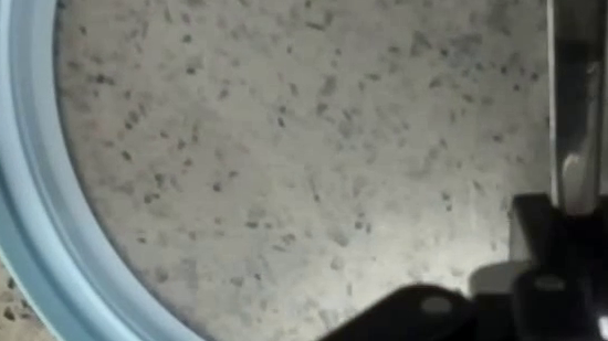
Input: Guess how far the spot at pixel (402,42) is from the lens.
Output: 18.4 cm
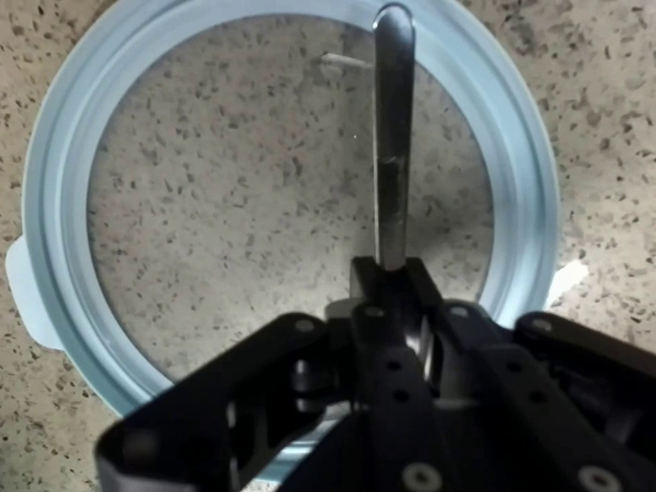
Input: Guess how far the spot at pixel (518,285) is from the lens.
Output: 18.2 cm
